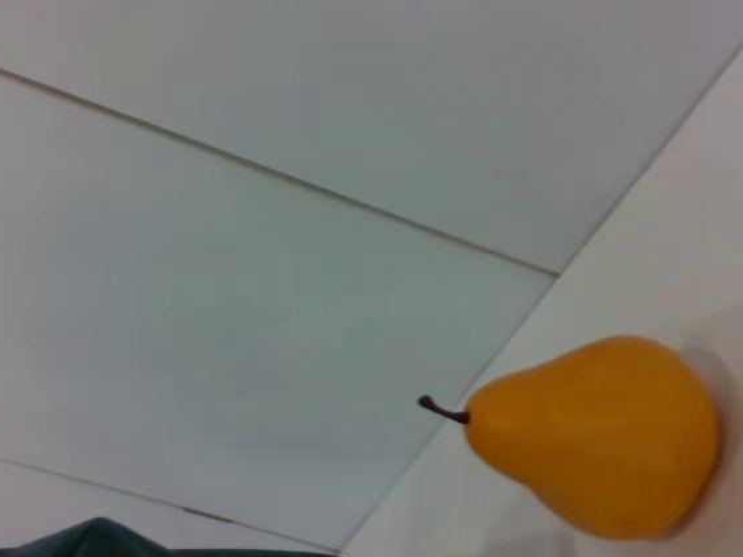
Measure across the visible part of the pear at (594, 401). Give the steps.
True size ≈ 6.7 cm
Edges: (531, 488), (641, 338)
Apparent size = √((641 - 531)² + (488 - 338)²) = 186 px
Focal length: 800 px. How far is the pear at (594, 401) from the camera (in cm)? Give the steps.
Distance = focal length · true size / apparent size = 800 · 6.7 / 186 = 28.8 cm
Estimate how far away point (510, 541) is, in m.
0.400
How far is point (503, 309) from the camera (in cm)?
46.8
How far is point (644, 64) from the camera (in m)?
0.361
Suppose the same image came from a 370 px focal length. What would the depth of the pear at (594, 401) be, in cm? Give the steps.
Distance = focal length · true size / apparent size = 370 · 6.7 / 186 = 13.3 cm
